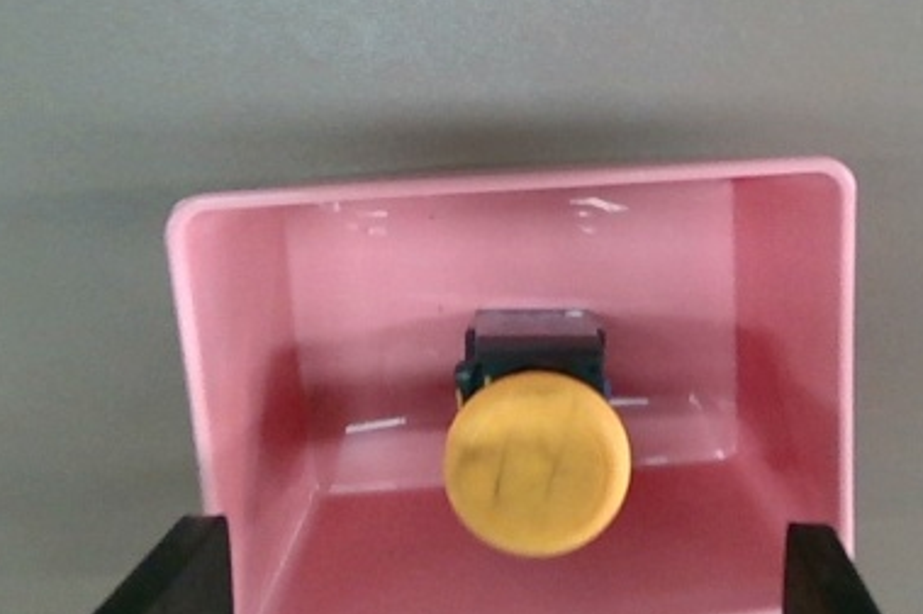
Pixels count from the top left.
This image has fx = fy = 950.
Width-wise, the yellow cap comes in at 0.038 m.
